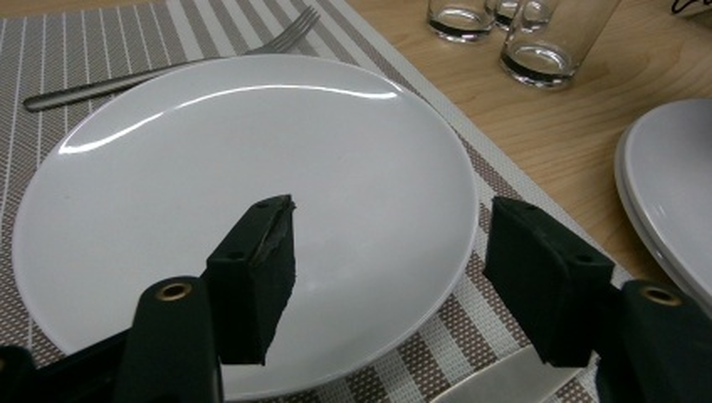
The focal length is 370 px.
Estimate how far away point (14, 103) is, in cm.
21.9
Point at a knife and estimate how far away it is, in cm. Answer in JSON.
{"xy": [494, 385], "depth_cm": 13.6}
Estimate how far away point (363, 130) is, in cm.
21.3
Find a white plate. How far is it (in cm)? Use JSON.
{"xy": [234, 168], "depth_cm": 19.0}
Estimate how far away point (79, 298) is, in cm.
13.4
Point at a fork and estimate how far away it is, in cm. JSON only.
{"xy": [94, 91], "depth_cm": 22.4}
